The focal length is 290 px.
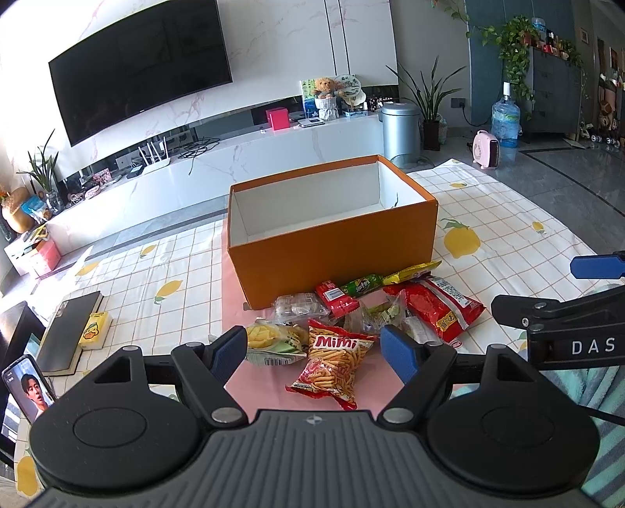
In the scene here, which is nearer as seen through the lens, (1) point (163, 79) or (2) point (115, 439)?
(2) point (115, 439)

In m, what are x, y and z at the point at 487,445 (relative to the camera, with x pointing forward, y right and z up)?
(0.045, 0.037, -0.040)

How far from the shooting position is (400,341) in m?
0.114

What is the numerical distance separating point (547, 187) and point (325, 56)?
66.91 inches

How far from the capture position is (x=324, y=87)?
5.458 ft

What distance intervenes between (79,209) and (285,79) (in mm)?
1655

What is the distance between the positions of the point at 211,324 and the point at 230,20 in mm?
1868

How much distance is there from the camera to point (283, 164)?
177.2 centimetres

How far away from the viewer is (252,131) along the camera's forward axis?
182.7cm

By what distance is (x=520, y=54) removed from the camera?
1533 mm

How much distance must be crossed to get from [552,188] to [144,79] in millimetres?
2671

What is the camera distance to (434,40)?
164.0cm

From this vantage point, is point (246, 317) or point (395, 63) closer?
point (246, 317)

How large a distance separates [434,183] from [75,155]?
2.258m

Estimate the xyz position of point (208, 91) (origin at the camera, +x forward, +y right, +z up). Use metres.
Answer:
(1.566, -0.688, 1.096)

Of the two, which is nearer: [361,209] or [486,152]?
[361,209]

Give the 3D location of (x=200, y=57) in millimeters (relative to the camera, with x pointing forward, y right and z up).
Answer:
(1332, -681, 1220)

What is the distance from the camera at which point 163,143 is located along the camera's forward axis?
64.50 inches

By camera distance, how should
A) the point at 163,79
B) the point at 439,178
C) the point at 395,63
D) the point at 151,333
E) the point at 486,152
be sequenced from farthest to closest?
1. the point at 395,63
2. the point at 486,152
3. the point at 163,79
4. the point at 439,178
5. the point at 151,333

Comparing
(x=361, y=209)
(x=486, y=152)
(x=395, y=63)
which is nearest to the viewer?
(x=361, y=209)

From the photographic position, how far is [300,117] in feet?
6.120

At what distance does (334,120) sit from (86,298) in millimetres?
1759

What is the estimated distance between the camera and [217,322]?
0.413 metres
